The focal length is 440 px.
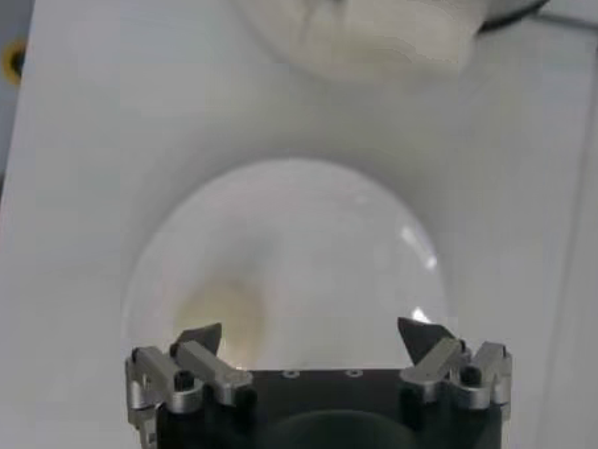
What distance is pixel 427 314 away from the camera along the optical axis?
17.13 inches

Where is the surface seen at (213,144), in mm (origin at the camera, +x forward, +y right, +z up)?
(399, -78, 73)

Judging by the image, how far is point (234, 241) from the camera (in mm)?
402

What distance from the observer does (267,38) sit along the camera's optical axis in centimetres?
40.1

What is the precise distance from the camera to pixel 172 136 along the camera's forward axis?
0.390 meters

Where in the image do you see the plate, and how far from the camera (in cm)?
[302,229], 41.5 cm

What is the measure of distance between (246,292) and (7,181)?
223 mm

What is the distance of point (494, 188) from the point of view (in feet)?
1.539

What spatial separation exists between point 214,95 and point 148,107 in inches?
2.33

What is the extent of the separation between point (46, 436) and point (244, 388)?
325mm

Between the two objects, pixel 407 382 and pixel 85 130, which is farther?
pixel 85 130

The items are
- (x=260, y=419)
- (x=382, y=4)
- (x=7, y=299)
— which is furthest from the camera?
(x=7, y=299)

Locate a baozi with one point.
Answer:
(217, 309)

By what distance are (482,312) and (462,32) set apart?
0.322 meters

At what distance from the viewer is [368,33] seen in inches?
9.20

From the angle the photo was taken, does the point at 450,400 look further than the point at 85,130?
No

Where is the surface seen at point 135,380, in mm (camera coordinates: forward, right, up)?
(170, -64, -61)

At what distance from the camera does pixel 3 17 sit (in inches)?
31.62

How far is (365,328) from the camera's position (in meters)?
0.435
